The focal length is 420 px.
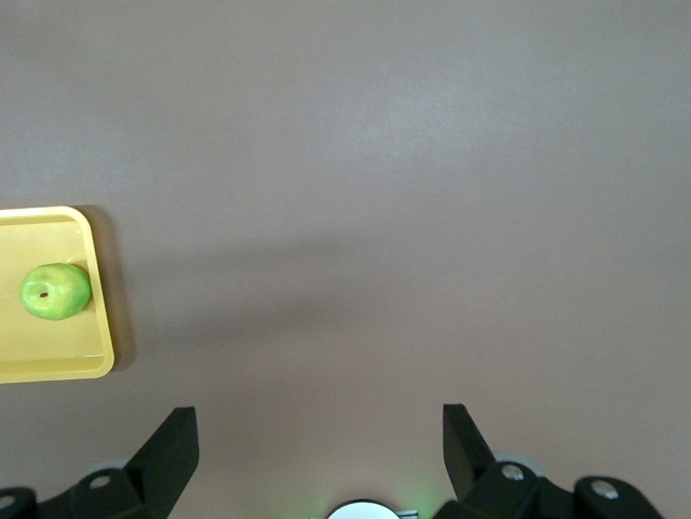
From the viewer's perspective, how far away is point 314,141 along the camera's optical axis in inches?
23.14

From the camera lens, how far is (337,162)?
593 millimetres

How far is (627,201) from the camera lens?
597 millimetres

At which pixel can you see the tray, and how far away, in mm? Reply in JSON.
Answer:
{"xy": [65, 366], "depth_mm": 641}

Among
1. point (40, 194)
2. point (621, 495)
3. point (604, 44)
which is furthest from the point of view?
point (40, 194)

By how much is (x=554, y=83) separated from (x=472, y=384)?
1.493 feet

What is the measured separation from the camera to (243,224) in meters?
0.61

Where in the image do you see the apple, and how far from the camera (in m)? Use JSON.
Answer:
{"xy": [55, 291], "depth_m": 0.566}

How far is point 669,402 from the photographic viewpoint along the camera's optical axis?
2.164ft

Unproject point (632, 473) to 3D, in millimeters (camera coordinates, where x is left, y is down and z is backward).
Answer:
(-471, 351, -687)

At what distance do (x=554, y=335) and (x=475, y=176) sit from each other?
27.6cm

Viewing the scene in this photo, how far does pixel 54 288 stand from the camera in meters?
0.57

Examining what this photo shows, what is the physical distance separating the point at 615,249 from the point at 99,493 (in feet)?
2.26

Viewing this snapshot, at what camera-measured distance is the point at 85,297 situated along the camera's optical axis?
1.979 feet

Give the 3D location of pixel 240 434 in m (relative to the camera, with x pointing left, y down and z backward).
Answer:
(0.178, 0.285, -0.686)

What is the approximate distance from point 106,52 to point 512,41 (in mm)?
553

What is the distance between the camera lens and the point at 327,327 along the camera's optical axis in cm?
64.4

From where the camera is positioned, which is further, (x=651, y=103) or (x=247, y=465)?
(x=247, y=465)

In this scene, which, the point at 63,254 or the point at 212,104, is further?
the point at 63,254
